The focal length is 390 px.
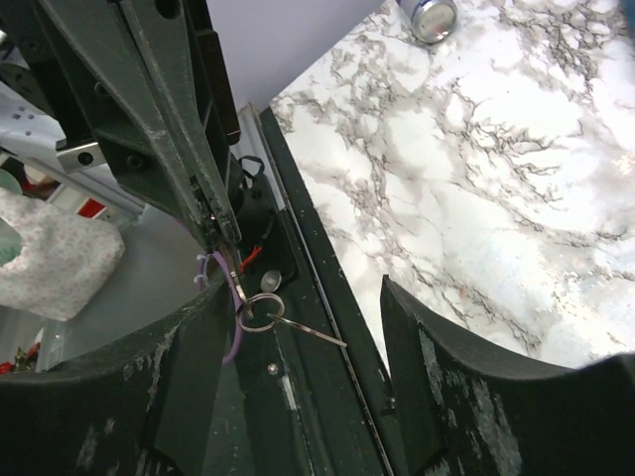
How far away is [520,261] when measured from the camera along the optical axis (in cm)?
31.6

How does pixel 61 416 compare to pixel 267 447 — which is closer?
pixel 61 416

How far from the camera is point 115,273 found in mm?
701

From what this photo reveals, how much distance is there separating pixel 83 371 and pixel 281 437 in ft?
1.113

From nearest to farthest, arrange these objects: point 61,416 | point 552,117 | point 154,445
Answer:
point 61,416, point 154,445, point 552,117

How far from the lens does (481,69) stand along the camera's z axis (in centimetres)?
42.8

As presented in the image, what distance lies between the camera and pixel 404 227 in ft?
1.297

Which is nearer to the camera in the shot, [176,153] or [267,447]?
[176,153]

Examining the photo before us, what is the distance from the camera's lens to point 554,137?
0.346 metres

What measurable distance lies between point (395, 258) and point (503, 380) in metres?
0.340

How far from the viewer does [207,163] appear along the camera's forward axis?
0.121 m

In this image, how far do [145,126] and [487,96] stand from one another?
0.388 m

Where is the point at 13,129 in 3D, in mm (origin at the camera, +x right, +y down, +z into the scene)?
(-316, -114, 396)

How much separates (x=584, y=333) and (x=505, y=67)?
28.6 centimetres

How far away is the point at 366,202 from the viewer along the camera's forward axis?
438 mm

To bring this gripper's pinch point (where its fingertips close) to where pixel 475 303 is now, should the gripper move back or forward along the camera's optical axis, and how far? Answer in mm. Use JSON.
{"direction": "forward", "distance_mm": 173}

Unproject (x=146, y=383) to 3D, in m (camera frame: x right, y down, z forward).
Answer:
(-0.035, 0.029, 0.078)

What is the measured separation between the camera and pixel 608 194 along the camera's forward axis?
0.986 ft

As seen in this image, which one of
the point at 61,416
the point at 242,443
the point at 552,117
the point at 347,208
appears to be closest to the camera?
the point at 61,416

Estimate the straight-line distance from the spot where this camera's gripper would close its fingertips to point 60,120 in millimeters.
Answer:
124

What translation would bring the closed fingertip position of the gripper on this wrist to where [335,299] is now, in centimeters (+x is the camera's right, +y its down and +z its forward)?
(2.2, 4.3, 25.8)

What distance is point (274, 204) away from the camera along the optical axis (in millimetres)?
524

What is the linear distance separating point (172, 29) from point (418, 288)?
292 mm

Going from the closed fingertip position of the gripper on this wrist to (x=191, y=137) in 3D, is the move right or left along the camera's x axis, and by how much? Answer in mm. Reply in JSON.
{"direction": "left", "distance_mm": 34}

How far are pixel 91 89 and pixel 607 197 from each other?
348 mm

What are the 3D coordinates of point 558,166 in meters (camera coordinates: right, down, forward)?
(0.205, -0.064, 0.333)

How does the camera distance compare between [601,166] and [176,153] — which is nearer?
[176,153]
